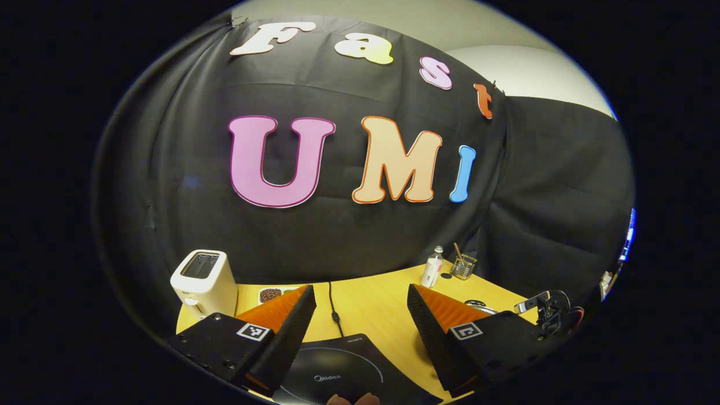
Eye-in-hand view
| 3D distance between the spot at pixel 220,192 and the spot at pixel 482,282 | 103 centimeters |
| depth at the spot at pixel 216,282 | 27 centimeters |
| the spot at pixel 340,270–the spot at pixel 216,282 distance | 43 centimeters |
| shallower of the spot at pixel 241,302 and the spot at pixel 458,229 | the spot at pixel 241,302 |
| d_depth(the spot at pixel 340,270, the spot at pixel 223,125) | 24 centimeters |
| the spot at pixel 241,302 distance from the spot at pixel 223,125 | 58 centimeters |
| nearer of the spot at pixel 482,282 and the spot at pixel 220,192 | the spot at pixel 220,192 |
